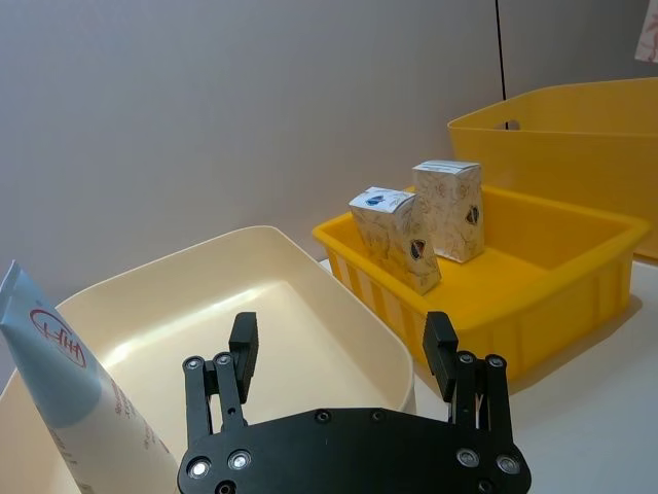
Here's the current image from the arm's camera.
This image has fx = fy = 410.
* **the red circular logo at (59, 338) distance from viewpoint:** 20 centimetres
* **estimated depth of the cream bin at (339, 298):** 31 centimetres
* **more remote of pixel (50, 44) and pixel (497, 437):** pixel (50, 44)
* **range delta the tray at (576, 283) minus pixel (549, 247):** -11 centimetres
